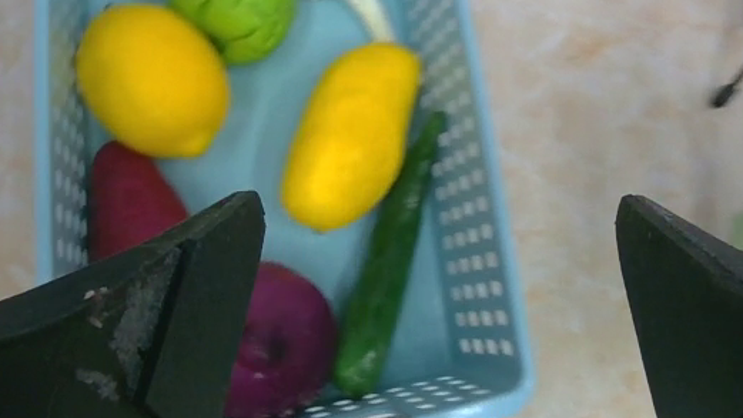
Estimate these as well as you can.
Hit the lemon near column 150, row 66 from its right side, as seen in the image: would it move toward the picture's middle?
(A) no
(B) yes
A
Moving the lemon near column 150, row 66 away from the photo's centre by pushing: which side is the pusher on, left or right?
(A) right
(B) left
A
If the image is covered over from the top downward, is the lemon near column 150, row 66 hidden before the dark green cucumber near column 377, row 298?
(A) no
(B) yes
B
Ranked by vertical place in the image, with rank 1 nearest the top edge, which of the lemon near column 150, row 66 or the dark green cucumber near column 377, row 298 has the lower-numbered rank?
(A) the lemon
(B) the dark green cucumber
A
